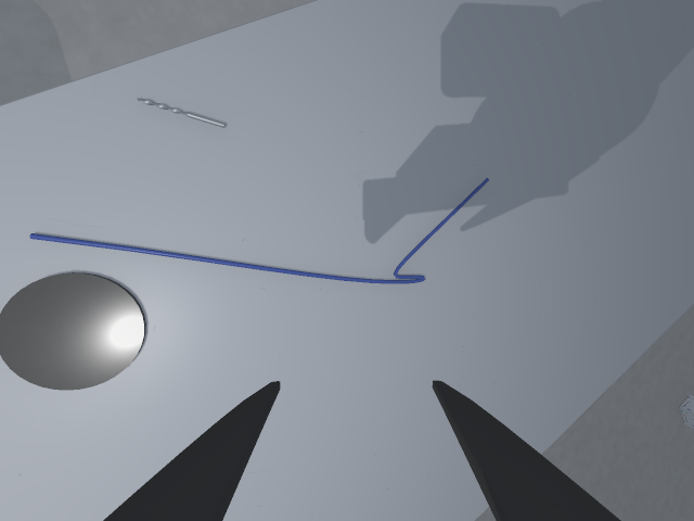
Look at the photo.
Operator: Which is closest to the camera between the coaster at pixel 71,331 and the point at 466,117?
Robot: the coaster at pixel 71,331
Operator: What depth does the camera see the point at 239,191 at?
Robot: 9.6 inches
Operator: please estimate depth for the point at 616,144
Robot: 15.4 inches
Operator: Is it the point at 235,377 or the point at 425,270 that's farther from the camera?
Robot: the point at 425,270
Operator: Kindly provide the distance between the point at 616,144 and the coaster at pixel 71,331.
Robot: 25.3 inches
